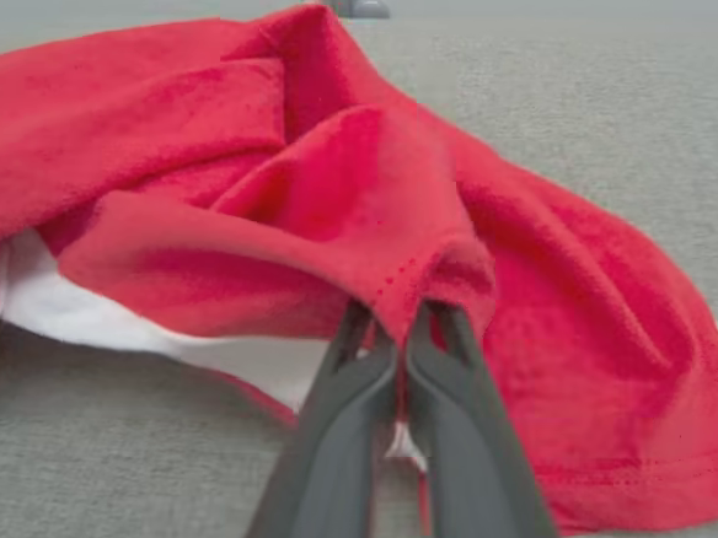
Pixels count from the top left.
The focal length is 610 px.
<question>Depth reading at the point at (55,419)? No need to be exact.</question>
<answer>8 in</answer>
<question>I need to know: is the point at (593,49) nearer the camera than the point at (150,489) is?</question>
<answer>No</answer>
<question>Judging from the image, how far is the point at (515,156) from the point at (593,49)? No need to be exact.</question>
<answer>5 in</answer>
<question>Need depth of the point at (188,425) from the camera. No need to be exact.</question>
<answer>8 in</answer>
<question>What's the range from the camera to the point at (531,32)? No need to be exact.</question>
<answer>14 in</answer>
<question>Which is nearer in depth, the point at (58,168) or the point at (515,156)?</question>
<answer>The point at (58,168)</answer>
